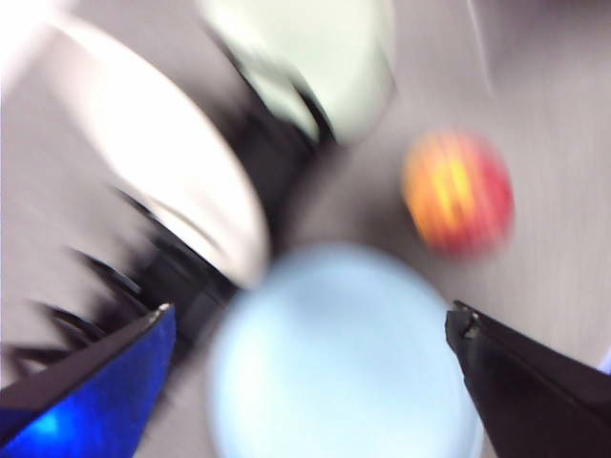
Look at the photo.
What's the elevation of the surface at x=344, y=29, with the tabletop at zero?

Its height is 7.7 centimeters.

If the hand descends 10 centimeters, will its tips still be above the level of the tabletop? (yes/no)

Yes

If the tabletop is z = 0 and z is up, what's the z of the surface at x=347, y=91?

It's 4.5 centimeters up.

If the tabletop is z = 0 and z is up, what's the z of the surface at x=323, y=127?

It's 2.9 centimeters up.

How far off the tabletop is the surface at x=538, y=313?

Its height is 0.0 centimeters.

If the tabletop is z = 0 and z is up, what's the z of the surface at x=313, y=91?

Its height is 5.3 centimeters.

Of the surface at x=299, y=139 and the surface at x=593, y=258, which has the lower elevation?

The surface at x=593, y=258 is lower.

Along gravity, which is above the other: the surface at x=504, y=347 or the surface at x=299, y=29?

The surface at x=504, y=347 is higher.

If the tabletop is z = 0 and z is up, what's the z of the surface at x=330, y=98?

Its height is 4.4 centimeters.

